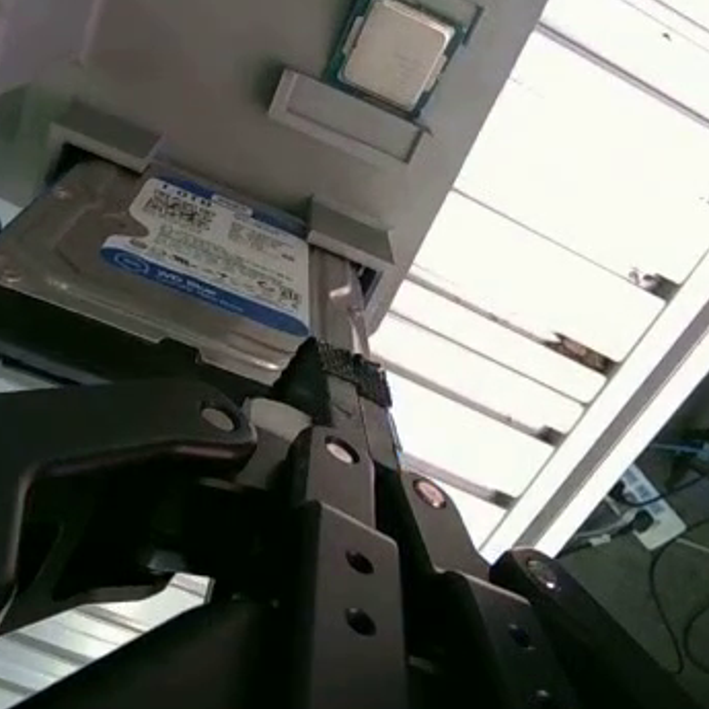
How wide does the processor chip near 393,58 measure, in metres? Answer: 0.033
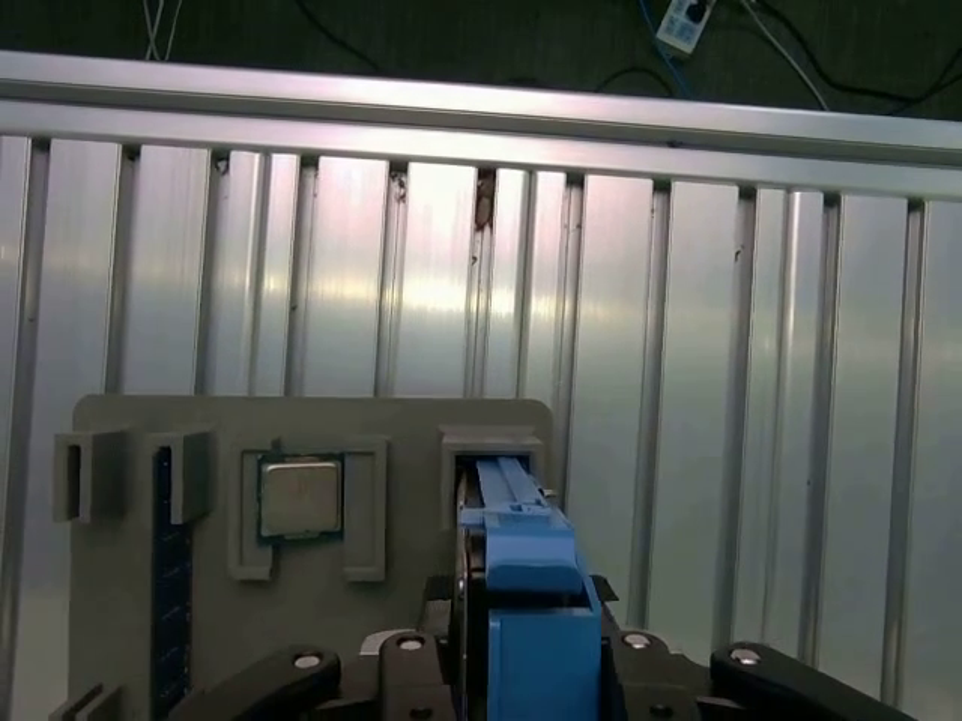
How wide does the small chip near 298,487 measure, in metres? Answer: 0.032
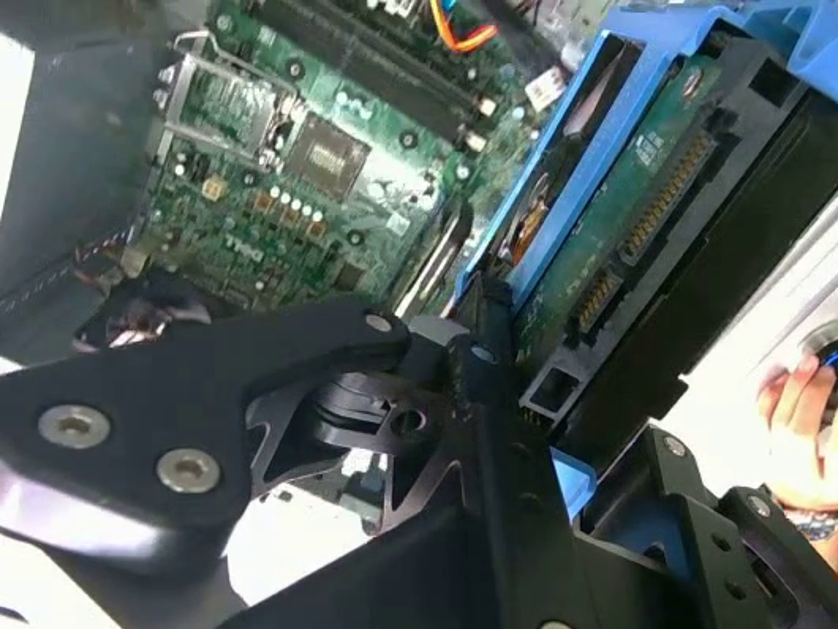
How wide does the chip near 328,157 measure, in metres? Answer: 0.040
